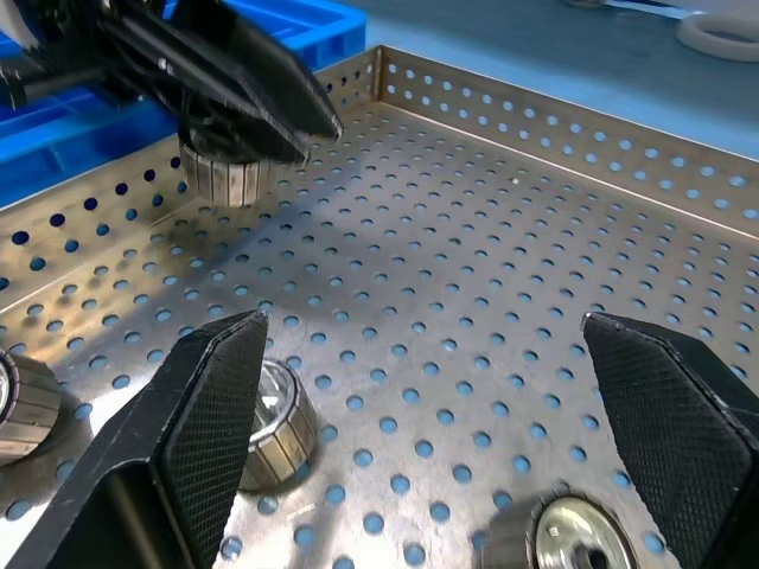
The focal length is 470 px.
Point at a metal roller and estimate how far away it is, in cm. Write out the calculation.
Position in the image: (30, 397)
Endpoints: (30, 359), (30, 452)
Apparent span = 452 - 359 = 93 px
Actual span: about 3.0 cm
Distance = focal length * actual span / apparent span = 470 * 3.0 / 93 = 15.2 cm
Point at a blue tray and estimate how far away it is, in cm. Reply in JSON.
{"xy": [69, 133], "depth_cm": 19.0}
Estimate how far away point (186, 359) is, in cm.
7.3
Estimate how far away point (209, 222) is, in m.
0.244
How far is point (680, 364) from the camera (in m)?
0.071
